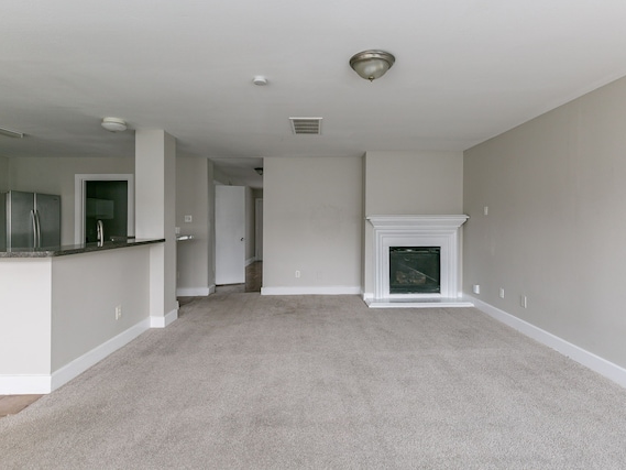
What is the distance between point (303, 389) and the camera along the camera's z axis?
2.38m

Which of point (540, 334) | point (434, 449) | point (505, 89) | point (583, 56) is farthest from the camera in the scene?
point (540, 334)

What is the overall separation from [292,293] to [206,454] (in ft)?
12.7

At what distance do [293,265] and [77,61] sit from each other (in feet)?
12.8

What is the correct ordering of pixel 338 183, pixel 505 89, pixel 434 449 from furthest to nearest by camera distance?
1. pixel 338 183
2. pixel 505 89
3. pixel 434 449

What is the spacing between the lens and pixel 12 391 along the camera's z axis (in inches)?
91.9

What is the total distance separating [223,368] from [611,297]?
10.0ft

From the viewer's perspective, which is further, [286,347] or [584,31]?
[286,347]

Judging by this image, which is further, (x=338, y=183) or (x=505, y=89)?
(x=338, y=183)

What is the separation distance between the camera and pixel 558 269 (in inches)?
124

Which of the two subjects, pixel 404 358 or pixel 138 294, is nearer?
pixel 404 358

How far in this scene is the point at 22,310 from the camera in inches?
91.8

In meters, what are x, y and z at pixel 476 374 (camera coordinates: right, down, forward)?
(1.25, 1.07, 2.60)

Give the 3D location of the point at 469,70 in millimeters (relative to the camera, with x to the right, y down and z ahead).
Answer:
(1116, -1171, 2434)

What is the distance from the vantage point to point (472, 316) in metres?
4.28

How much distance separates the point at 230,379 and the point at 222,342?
0.84 meters

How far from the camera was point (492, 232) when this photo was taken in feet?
14.1

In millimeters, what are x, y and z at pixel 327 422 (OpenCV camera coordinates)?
(83, 1090, 1982)

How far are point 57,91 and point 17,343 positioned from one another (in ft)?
6.51

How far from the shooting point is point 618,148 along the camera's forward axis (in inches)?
100.0

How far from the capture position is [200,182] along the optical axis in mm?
5536

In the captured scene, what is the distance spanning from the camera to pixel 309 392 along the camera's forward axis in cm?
233

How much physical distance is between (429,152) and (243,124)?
2904 millimetres
